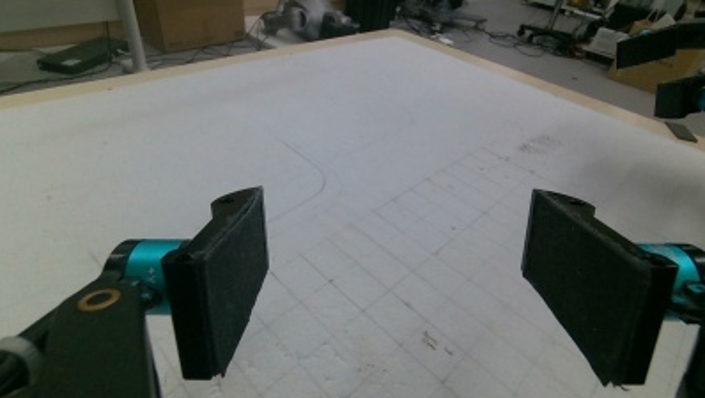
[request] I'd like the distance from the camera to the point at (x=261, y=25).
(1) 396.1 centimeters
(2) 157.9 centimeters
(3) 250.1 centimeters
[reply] 3
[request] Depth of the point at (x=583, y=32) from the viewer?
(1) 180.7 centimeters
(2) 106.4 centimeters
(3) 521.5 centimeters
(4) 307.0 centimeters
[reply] 4
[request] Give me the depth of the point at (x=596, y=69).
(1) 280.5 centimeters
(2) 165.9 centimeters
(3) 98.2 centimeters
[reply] 1
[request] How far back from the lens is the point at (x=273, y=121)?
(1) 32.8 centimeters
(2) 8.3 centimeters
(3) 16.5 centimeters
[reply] 1
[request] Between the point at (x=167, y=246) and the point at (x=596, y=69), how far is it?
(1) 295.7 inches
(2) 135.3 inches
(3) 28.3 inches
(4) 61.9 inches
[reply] 2
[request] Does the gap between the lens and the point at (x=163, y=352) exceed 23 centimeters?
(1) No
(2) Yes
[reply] 1
